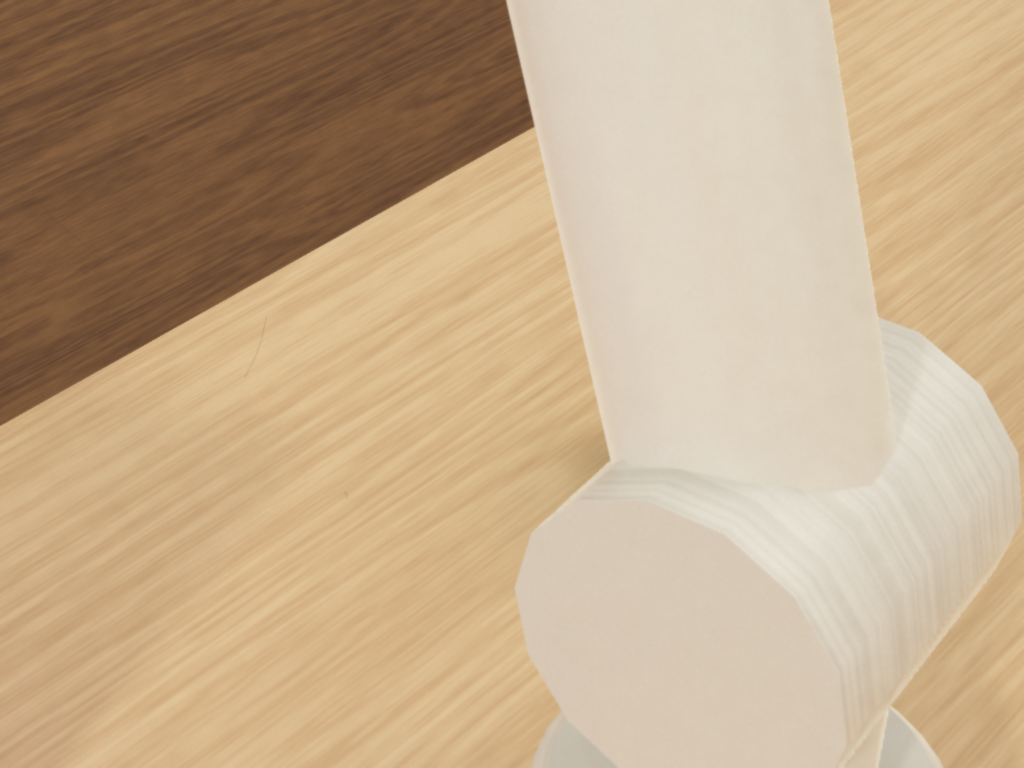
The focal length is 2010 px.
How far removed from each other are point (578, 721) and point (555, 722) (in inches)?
2.32

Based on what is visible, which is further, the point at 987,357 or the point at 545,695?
the point at 987,357

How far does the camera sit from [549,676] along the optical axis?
0.40m

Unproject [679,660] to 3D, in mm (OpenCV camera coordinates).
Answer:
(31, 51, 374)

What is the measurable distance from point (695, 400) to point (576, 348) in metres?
0.28

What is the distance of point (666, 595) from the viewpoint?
0.37 m

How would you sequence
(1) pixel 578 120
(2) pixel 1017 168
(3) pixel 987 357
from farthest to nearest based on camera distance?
1. (2) pixel 1017 168
2. (3) pixel 987 357
3. (1) pixel 578 120

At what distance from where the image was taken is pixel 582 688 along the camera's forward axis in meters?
0.39

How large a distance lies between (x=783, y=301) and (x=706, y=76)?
4.3cm

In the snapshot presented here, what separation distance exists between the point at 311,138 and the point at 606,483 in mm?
726

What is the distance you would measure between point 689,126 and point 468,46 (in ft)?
2.72

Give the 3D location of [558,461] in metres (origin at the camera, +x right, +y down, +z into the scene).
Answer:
(0.014, 0.023, 0.589)

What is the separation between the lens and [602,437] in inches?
23.56

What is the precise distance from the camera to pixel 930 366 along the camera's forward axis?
398 mm

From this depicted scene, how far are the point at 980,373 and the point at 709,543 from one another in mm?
299

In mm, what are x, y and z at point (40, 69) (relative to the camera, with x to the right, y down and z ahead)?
(-212, -142, 905)

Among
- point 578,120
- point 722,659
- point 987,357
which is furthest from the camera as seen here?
point 987,357

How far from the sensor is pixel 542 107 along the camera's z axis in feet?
1.15

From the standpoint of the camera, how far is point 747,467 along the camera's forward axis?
0.36 metres

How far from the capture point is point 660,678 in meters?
0.38

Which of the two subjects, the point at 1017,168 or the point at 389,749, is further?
the point at 1017,168

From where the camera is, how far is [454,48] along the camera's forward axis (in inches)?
44.77
